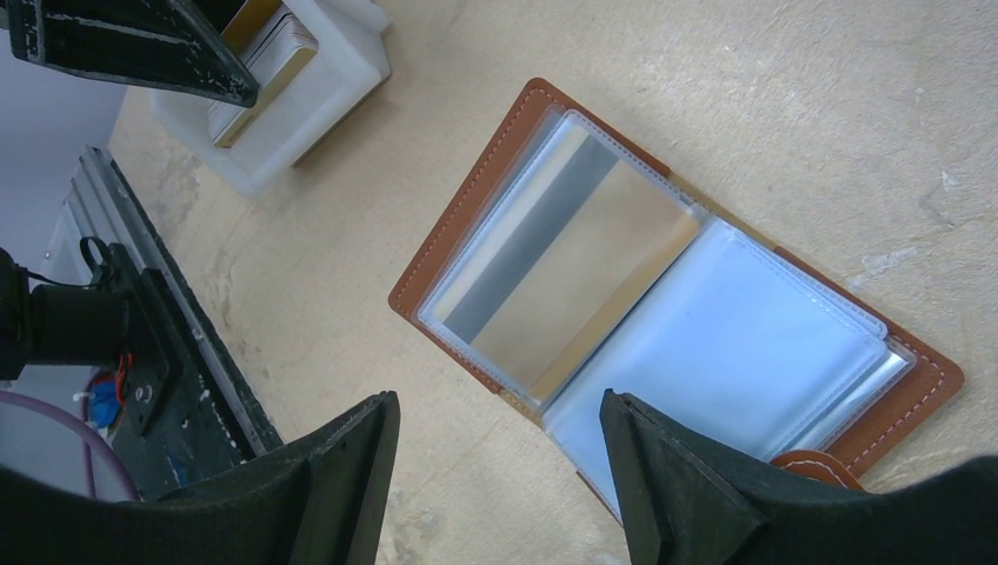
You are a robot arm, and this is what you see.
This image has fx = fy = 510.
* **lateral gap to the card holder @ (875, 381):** right by 3.9 in
